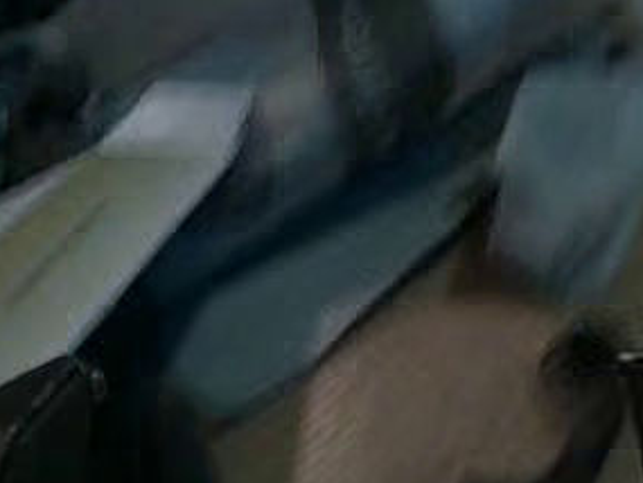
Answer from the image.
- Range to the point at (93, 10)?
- It's 0.311 metres away.
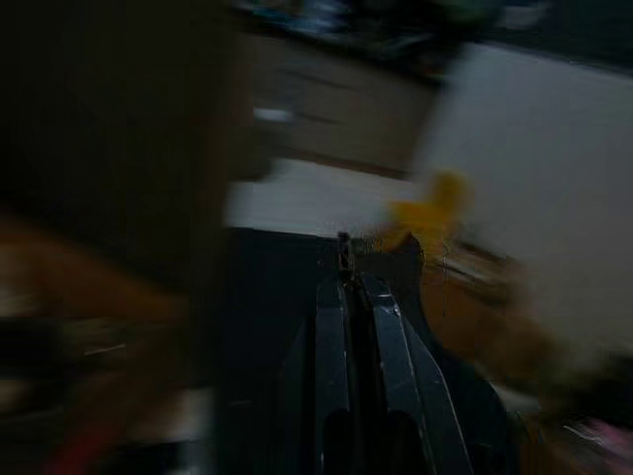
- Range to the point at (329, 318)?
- It's 0.082 metres away.
